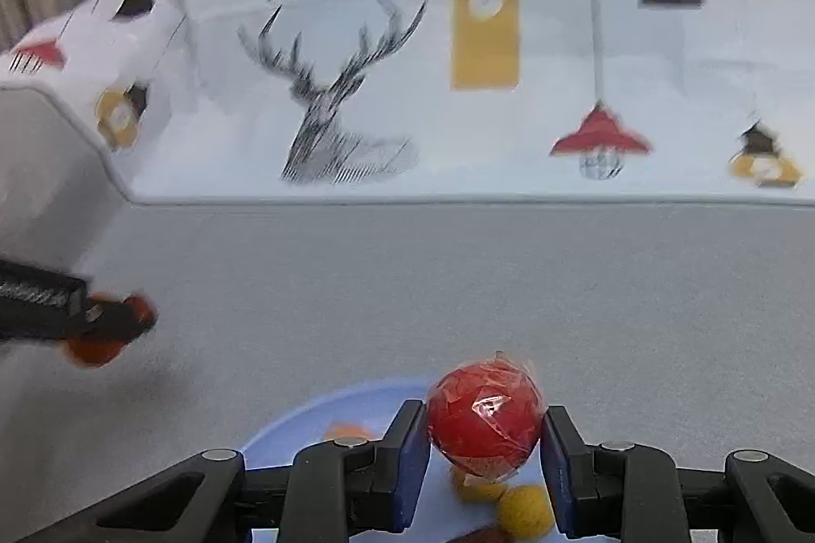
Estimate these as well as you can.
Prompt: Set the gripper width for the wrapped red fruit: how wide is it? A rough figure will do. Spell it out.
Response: three centimetres

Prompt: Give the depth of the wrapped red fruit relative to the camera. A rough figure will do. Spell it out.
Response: thirteen centimetres

